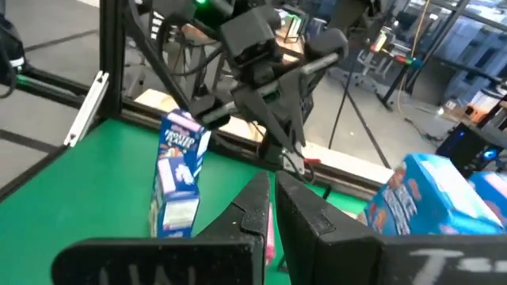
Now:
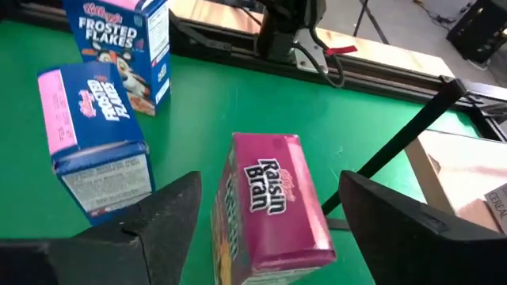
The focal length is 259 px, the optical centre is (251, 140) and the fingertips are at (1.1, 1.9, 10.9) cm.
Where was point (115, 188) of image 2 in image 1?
[180, 214]
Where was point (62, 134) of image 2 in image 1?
[169, 185]
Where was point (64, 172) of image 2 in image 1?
[169, 200]
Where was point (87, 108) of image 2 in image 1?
[178, 176]
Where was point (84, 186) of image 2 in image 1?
[170, 209]
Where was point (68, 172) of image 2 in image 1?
[170, 200]
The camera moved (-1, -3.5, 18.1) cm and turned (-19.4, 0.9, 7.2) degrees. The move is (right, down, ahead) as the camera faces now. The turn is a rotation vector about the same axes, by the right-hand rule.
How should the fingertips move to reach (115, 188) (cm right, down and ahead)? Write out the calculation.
Same point in image 1: (180, 214)
Lens distortion: small
Without the rotation = (180, 214) rotated by (19.4, -0.9, -7.2) degrees = (183, 133)
Disparity in x = 183 - 115 = 68 px
Pixels from centre = 183 - 251 = -68 px
Depth = (focal length * move right - pixels from centre * move ahead) / disparity = (259 * (-1) - (-68) * 18.1) / 68 = (-259 - (-1230.8)) / 68 = 971.8 / 68 = 14.3 cm
Right of the camera = (x - centre x) * depth / focal length = (115 - 251) * 14.3 / 259 = -7.5 cm
Down from the camera = (y - centre y) * depth / focal length = (188 - 140) * 14.3 / 259 = 2.7 cm
From the fingertips = (right, down, depth) - fingertips = (-7.5, 2.7, 14.3) - (1.1, 1.9, 10.9) = (-8.6, 0.8, 3.4) cm
Between the fingers? no
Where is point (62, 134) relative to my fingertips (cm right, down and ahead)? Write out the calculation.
Same point in image 1: (169, 185)
Lens distortion: small
Without the rotation = (169, 185) rotated by (19.4, -0.9, -7.2) degrees = (166, 107)
Disparity in x = 166 - 62 = 104 px
Pixels from centre = 166 - 251 = -85 px
Depth = (focal length * move right - pixels from centre * move ahead) / disparity = (259 * (-1) - (-85) * 18.1) / 104 = (-259 - (-1538.5)) / 104 = 1279.5 / 104 = 12.3 cm
Right of the camera = (x - centre x) * depth / focal length = (62 - 251) * 12.3 / 259 = -9.0 cm
Down from the camera = (y - centre y) * depth / focal length = (134 - 140) * 12.3 / 259 = -0.3 cm
From the fingertips = (right, down, depth) - fingertips = (-9.0, -0.3, 12.3) - (1.1, 1.9, 10.9) = (-10.1, -2.2, 1.4) cm
Between the fingers? no
